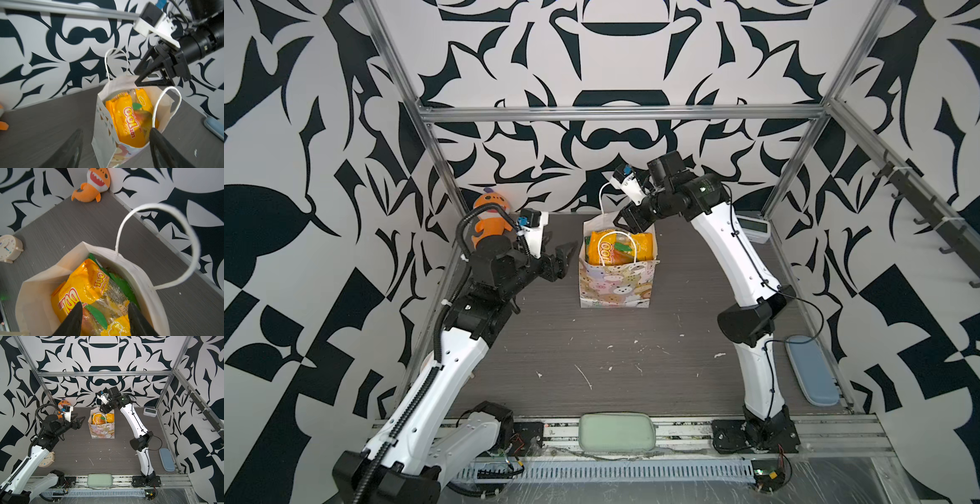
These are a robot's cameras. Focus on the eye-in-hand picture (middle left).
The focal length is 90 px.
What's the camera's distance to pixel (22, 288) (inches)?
Close to 5.4 inches.
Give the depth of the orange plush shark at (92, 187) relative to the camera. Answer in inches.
Maybe 18.9 inches.
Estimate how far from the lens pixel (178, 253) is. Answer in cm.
45.3 centimetres, roughly.
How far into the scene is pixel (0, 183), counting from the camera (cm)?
Around 37.0 centimetres.
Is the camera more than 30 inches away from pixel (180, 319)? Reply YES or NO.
NO
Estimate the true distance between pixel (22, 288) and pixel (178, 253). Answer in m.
0.545 metres
